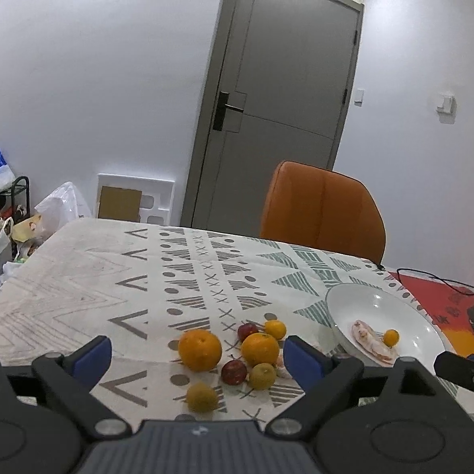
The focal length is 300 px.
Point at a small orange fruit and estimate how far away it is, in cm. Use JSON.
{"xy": [198, 347], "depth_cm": 27.1}
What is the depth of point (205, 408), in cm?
23.6
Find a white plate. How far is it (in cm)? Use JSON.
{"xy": [350, 302], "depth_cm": 40.7}
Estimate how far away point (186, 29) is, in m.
1.280
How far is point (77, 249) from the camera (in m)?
0.448
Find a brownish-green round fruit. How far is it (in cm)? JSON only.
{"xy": [200, 396], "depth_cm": 23.5}
